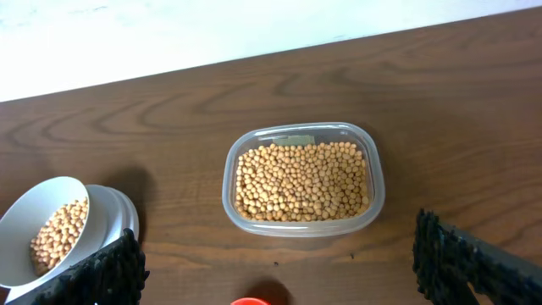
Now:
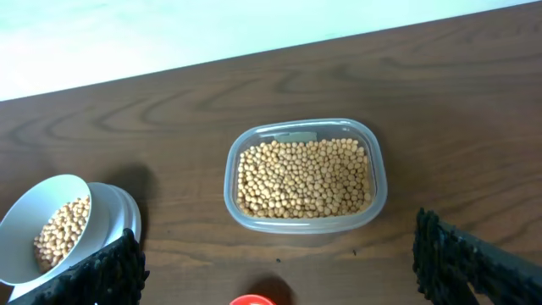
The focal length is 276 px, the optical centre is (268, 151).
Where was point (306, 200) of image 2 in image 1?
[304, 203]
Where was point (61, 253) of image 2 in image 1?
[58, 256]
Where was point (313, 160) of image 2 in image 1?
[312, 163]
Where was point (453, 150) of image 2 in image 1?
[450, 154]
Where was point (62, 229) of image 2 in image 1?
[59, 231]
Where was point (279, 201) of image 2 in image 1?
[277, 204]
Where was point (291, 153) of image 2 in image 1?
[290, 156]
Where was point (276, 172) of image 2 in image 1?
[274, 175]
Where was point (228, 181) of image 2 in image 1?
[226, 184]
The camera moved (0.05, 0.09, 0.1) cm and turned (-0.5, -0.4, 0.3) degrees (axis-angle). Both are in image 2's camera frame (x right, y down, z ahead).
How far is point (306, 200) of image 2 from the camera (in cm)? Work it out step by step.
Same point in image 1: (304, 203)
Lens distortion: small
Corrected for the turn = (304, 203) rotated by (0.5, 0.4, -0.3) degrees = (306, 200)
Parallax in x = 306 - 306 = 0 px, too small to triangulate
Depth by eye ~ 29.1 cm
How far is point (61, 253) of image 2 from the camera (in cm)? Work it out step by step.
Same point in image 1: (58, 256)
Lens distortion: small
Corrected for the turn = (58, 256) rotated by (0.5, 0.4, -0.3) degrees = (62, 254)
Parallax in x = 62 - 61 = 1 px, too small to triangulate
Depth by eye ~ 30.7 cm
